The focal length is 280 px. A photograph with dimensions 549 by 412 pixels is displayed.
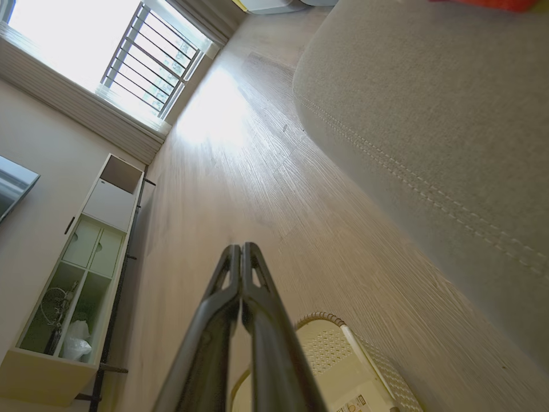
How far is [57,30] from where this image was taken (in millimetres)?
2601

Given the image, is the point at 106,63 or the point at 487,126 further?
the point at 106,63

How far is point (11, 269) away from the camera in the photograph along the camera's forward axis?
141.1 cm

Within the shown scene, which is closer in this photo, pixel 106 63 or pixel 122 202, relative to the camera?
pixel 122 202

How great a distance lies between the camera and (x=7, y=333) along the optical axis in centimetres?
120.3

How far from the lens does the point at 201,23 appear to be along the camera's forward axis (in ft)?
9.471

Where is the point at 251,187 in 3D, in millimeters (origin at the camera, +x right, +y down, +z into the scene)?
(-91, -73, 1132)

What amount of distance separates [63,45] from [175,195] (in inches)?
92.98

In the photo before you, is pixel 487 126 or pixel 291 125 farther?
pixel 291 125

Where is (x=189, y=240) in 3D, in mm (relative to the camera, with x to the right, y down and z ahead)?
(-423, 175, 1378)

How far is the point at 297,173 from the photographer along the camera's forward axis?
0.938 meters

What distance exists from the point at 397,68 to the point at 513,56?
0.086 m

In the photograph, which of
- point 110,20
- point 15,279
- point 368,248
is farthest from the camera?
point 110,20

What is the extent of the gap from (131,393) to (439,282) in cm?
129.0

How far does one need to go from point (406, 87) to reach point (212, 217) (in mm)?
1146

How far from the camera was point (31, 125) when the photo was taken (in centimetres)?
241.1

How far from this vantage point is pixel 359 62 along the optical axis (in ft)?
0.961

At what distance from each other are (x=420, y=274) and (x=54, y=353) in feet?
4.484

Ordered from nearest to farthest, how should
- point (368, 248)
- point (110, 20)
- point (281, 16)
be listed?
point (368, 248), point (281, 16), point (110, 20)

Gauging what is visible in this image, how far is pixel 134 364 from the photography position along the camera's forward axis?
1.243 metres

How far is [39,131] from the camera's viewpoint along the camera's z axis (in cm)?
242.1

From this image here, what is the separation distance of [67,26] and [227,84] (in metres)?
2.033

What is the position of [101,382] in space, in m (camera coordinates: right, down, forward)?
(-0.938, 0.967, 1.421)
